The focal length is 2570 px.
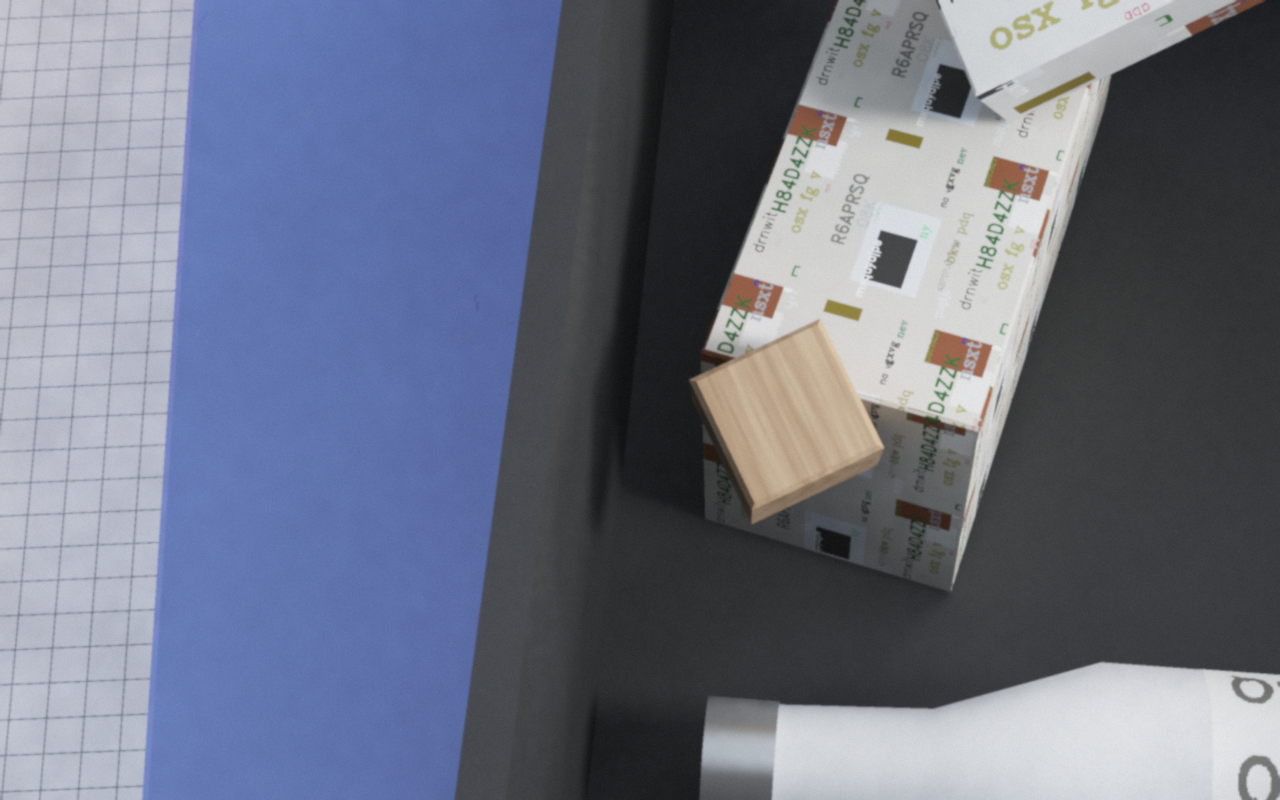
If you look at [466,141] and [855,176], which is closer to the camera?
[855,176]

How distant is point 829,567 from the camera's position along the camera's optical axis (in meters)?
0.673

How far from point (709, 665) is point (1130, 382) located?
0.462ft

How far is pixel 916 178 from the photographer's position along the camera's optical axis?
0.621 metres

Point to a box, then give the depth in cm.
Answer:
(903, 276), 60.8 cm

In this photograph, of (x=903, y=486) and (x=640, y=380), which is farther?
(x=640, y=380)

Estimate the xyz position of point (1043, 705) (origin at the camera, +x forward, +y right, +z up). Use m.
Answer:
(0.597, 0.094, -0.071)

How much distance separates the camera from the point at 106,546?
1367mm

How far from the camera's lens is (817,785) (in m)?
0.601

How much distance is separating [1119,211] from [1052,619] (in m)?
0.127

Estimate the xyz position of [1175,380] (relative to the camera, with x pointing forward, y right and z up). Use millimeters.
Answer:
(696, 145, 5)

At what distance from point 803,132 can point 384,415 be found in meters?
0.150

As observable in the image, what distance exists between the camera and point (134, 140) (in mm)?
1491

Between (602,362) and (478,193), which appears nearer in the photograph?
(602,362)

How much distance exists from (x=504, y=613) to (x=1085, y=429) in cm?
25.1

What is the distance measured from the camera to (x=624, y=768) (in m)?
0.649

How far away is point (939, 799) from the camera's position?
597 millimetres

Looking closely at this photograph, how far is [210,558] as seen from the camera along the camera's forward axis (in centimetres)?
68.4
